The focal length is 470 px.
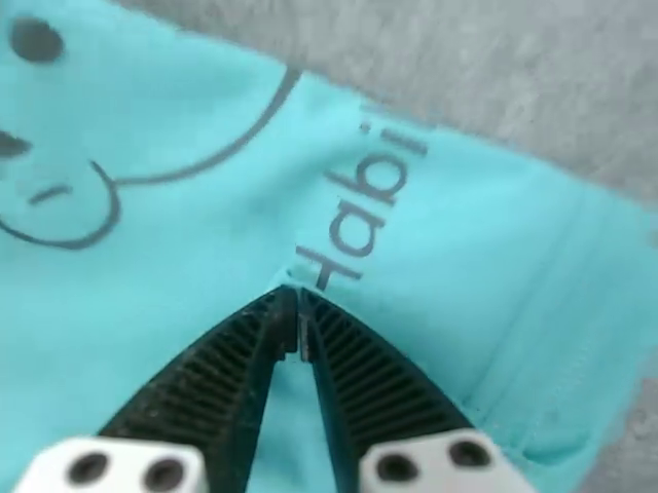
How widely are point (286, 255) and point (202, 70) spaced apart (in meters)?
0.054

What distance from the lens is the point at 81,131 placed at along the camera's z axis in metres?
0.125

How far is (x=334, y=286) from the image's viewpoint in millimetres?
135

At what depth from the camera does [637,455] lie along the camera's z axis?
158mm

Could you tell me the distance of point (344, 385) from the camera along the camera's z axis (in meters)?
0.097

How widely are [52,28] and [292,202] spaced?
0.246ft

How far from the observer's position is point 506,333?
0.138 m

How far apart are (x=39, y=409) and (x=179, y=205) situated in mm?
75

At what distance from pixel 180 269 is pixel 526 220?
99 mm

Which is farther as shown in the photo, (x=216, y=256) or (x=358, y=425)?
(x=216, y=256)

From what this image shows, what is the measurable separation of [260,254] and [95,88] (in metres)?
0.061

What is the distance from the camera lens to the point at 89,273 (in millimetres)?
133

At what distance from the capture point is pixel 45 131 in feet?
0.409

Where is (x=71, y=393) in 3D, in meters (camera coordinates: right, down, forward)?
(-0.074, 0.045, 0.137)

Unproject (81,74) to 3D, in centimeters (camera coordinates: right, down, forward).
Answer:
(-6.3, -4.3, 12.2)

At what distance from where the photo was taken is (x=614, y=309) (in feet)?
0.452

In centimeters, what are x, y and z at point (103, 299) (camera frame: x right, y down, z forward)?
(-6.3, 1.7, 13.4)

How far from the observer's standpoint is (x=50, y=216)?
12.9 cm

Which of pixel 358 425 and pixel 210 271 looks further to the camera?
pixel 210 271

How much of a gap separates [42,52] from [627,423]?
0.680 ft
